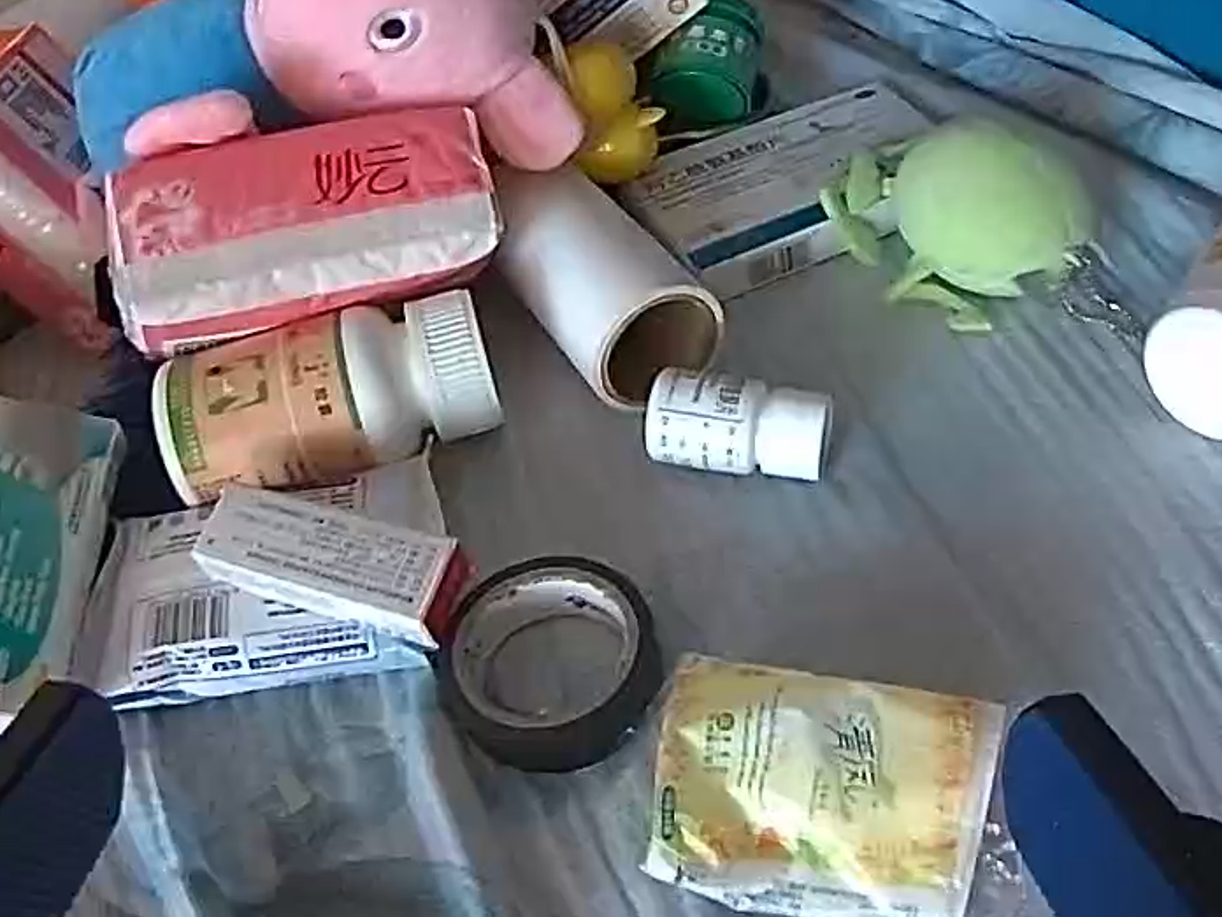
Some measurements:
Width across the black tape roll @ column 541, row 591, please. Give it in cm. 5.6 centimetres.
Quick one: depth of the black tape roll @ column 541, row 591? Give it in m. 0.281 metres.
